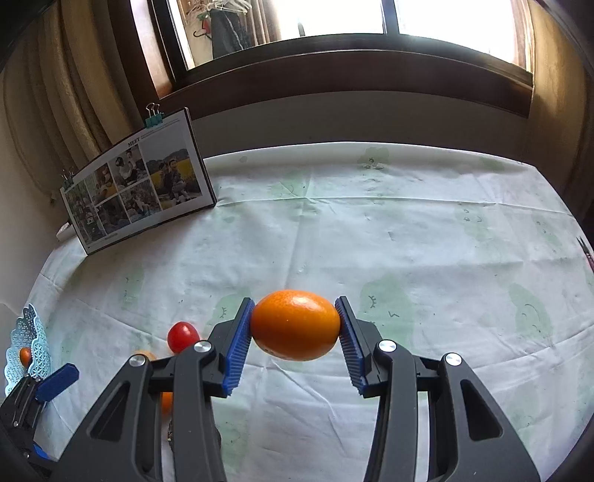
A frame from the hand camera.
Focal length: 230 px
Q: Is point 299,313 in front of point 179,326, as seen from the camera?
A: Yes.
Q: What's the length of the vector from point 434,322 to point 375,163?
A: Approximately 230 millimetres.
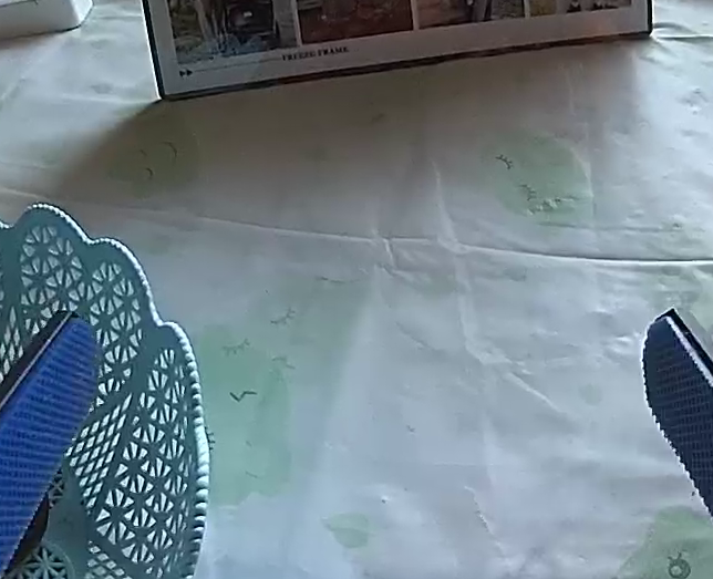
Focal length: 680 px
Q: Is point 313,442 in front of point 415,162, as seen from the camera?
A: Yes.
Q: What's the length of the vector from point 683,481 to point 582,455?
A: Approximately 34 millimetres.
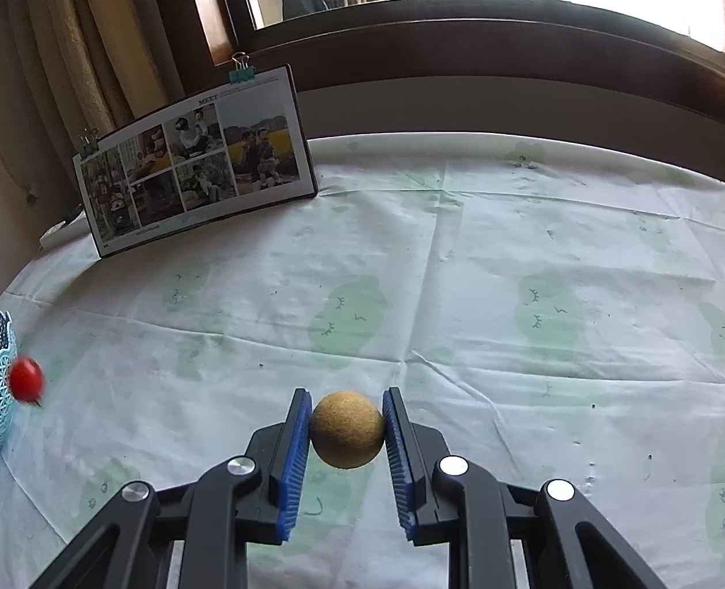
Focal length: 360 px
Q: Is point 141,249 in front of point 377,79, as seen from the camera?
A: Yes.
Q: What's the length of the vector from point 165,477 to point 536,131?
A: Approximately 719 millimetres.
